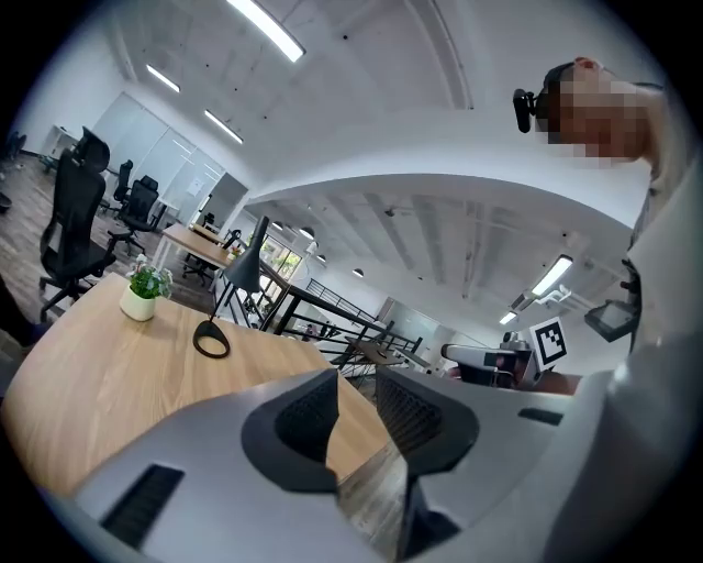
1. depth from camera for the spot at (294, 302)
145.9 cm
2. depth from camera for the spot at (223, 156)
313.2 cm
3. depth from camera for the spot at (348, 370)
269.1 cm
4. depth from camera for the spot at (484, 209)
204.1 cm
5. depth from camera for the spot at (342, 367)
245.8 cm
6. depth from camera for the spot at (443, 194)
101.3 cm
